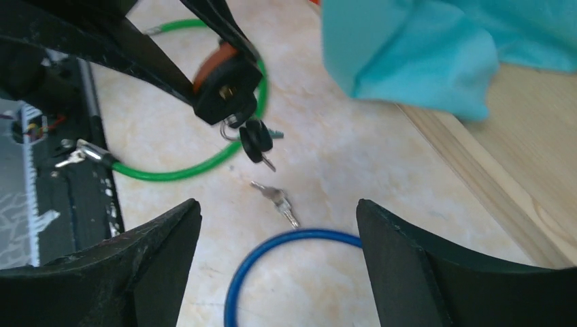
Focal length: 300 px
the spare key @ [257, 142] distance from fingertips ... 4.6 cm.
